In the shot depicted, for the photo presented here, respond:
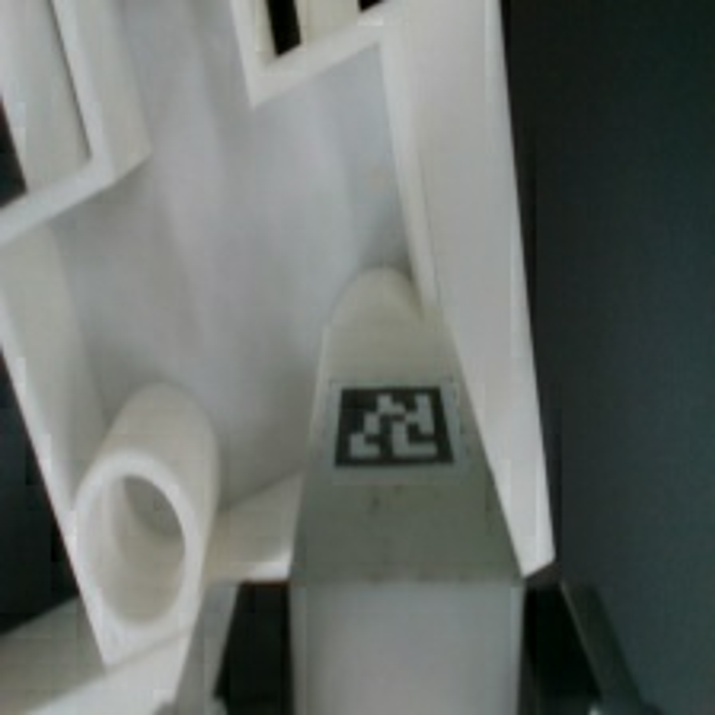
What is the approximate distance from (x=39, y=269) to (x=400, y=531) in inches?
4.56

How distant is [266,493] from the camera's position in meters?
0.162

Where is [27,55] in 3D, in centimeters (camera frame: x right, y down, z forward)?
(-8.3, -4.1, 12.4)

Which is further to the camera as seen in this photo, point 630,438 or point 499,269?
point 630,438

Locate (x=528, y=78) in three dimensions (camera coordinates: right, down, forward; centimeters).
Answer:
(4.7, -4.4, 14.4)

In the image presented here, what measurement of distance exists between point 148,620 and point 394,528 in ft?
0.325

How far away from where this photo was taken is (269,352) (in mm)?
155

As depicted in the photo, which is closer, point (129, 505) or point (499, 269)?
point (499, 269)

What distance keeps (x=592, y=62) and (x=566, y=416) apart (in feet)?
0.204

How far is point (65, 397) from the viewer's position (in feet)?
0.456

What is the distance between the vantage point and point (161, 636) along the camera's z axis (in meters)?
0.143

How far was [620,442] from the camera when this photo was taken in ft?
0.554

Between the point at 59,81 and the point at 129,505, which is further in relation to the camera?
the point at 129,505

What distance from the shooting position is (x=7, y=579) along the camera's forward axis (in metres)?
0.164

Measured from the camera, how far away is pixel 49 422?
13.1cm

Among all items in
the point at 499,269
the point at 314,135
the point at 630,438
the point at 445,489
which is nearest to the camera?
the point at 445,489

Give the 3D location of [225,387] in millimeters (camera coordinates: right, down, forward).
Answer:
(-43, 6, 156)

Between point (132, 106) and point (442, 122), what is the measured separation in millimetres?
81

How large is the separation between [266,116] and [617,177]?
0.104 meters

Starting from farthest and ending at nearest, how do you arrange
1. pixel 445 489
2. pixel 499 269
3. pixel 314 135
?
pixel 314 135 → pixel 499 269 → pixel 445 489

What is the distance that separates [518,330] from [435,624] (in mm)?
70

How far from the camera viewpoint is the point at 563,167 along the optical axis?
0.150 metres

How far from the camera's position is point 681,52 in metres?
0.145
